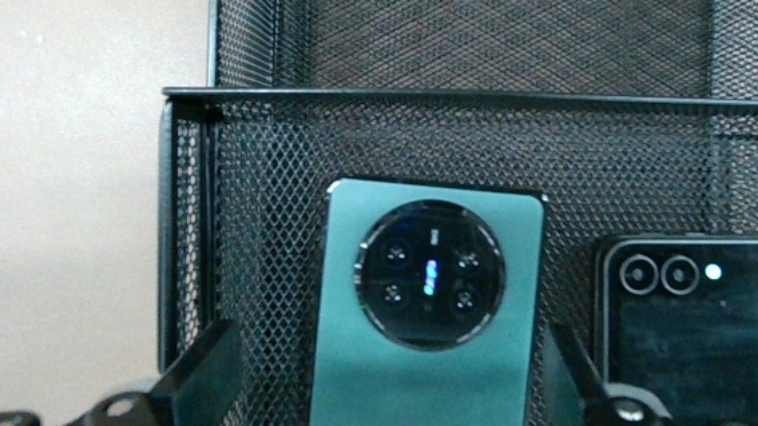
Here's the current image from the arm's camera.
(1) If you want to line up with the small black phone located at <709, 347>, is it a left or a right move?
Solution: right
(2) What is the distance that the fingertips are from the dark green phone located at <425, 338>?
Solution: 0.9 centimeters
